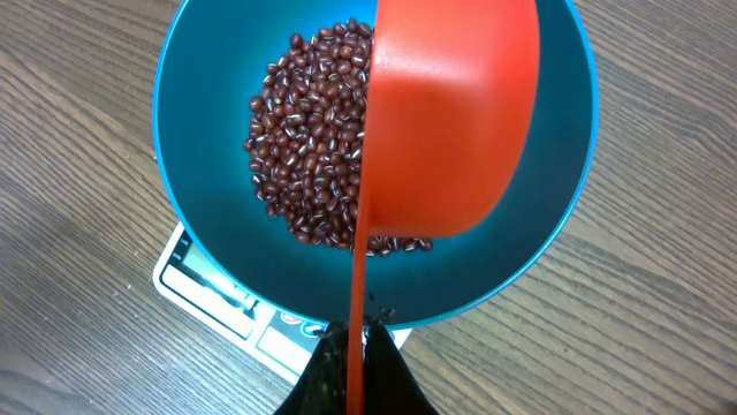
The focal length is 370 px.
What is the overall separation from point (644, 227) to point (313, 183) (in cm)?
20.6

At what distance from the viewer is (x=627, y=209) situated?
9.10 inches

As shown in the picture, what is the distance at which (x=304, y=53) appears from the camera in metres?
0.195

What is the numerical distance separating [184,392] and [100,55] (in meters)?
0.234

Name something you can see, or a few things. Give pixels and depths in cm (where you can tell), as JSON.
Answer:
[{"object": "beans", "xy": [305, 150], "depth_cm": 18.4}, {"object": "red scoop", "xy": [449, 115]}]

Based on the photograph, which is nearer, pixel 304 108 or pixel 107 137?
pixel 304 108

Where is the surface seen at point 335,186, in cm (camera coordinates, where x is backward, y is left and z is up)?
(-18.3, 1.5, 1.0)

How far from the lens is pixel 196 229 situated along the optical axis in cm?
14.3

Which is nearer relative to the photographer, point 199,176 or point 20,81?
point 199,176

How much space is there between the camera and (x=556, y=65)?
0.143 m

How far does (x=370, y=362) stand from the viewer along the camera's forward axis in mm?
72

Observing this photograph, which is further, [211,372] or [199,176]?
[211,372]

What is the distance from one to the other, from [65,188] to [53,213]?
19 millimetres

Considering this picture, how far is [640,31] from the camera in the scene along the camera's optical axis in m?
0.235

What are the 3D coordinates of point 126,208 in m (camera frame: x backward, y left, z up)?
(-0.249, 0.161, -0.002)

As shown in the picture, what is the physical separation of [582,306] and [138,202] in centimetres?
29.5

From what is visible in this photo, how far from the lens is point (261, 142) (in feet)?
0.616

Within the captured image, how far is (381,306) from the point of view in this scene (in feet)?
0.503
